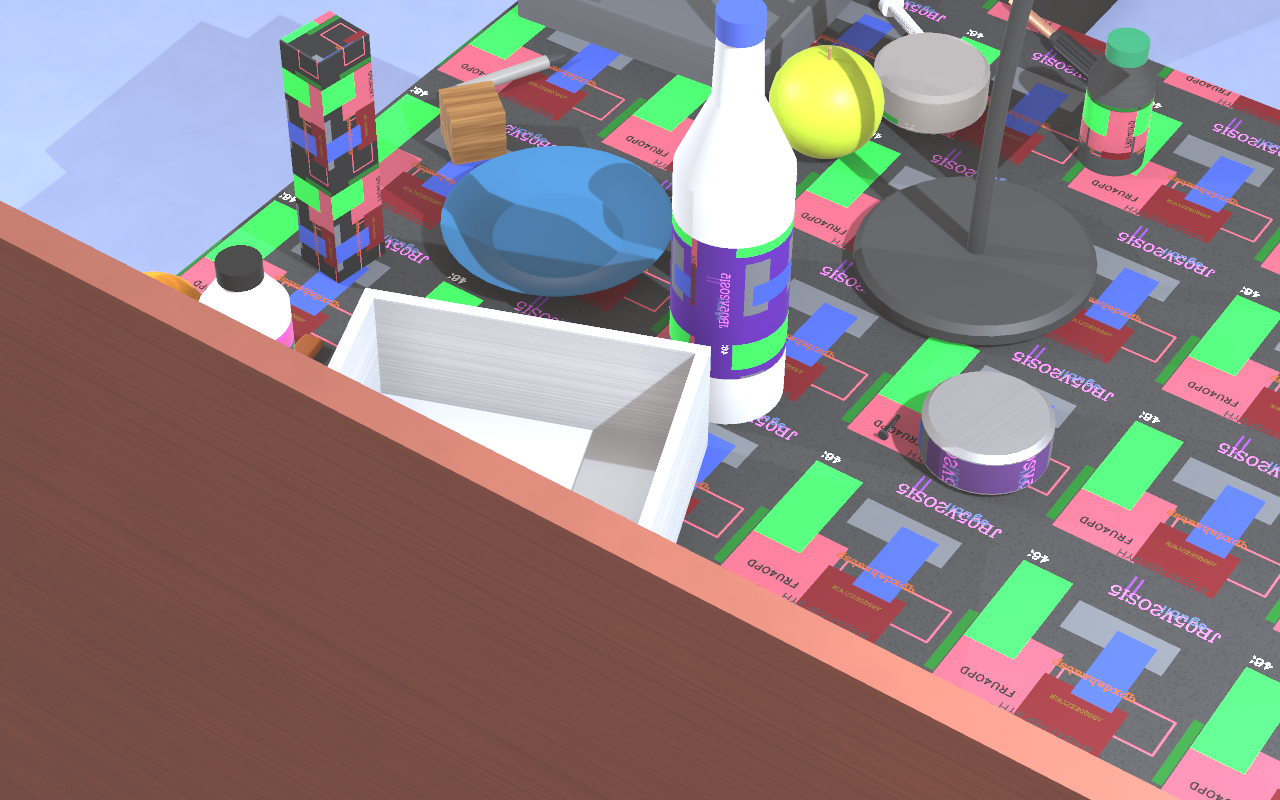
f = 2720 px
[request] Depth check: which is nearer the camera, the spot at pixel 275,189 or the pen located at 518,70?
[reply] The pen located at 518,70.
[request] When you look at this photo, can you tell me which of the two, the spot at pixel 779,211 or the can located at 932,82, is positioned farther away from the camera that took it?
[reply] The can located at 932,82.
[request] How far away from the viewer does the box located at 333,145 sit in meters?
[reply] 1.78 metres.
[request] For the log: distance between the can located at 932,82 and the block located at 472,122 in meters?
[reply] 0.34 metres.
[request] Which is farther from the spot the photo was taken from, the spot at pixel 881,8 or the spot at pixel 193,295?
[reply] The spot at pixel 881,8.
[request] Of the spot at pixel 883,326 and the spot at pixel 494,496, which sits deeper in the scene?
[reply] The spot at pixel 883,326.
